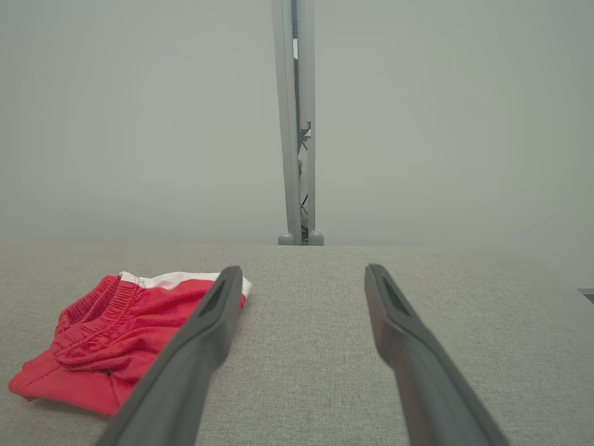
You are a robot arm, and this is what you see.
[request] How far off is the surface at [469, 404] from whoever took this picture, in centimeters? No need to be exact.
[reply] 6
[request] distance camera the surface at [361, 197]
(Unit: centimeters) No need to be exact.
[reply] 73
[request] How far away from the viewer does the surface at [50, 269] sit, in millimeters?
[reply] 427
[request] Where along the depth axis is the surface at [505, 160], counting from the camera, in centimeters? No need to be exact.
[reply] 66
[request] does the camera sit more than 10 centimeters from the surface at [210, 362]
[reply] Nope
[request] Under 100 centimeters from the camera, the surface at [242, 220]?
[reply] Yep
